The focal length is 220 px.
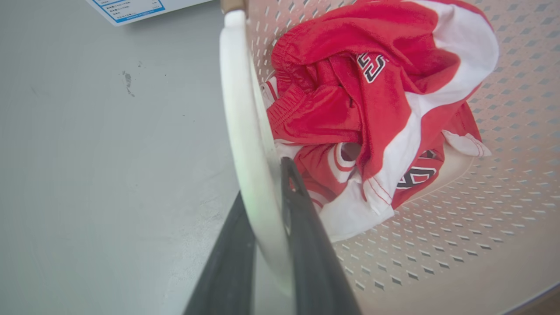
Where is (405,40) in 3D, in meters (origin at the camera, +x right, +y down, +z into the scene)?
(0.086, -0.076, 0.144)

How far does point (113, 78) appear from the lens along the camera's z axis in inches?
12.78

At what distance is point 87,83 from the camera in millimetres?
321

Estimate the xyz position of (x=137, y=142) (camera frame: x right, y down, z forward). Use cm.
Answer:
(-22.1, -1.3, 32.7)

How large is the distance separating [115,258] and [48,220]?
123mm

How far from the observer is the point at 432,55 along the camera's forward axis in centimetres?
15.0

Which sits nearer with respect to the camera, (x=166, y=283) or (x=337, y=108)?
(x=337, y=108)

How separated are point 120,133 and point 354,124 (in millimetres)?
344

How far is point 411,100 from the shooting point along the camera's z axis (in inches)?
6.04

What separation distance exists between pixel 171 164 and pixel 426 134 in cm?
33.1

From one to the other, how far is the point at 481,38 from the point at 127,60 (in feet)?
1.39

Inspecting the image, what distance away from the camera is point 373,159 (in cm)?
15.2

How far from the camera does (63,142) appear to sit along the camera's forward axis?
0.32 m

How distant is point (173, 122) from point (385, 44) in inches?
11.97

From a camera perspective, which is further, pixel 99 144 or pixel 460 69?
pixel 99 144

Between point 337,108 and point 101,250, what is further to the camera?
point 101,250

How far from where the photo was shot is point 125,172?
32.5cm

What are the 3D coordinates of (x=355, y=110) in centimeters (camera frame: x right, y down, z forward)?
(5.6, -3.0, 15.8)

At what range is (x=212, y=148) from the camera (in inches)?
13.25

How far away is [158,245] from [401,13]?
0.41 meters

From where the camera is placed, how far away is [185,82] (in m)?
0.33
